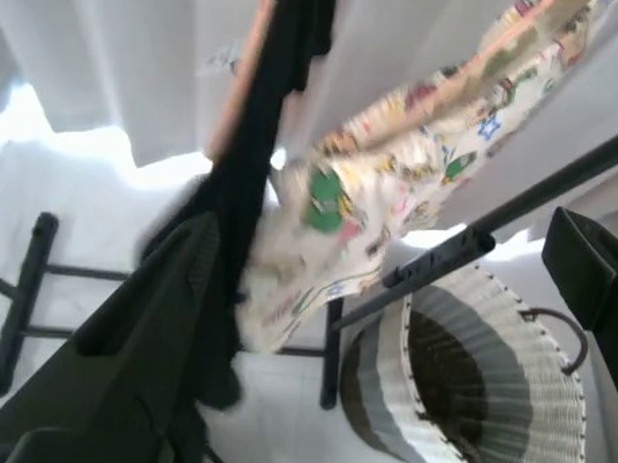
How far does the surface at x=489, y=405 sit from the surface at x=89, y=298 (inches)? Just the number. 39.0
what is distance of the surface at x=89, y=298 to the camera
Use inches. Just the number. 42.0
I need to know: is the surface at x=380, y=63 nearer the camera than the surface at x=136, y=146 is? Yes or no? yes
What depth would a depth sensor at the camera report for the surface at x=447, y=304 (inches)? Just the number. 37.8
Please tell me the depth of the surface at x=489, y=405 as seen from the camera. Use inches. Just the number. 40.0
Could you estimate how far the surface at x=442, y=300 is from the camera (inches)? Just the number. 37.6
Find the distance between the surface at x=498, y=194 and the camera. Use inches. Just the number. 41.9
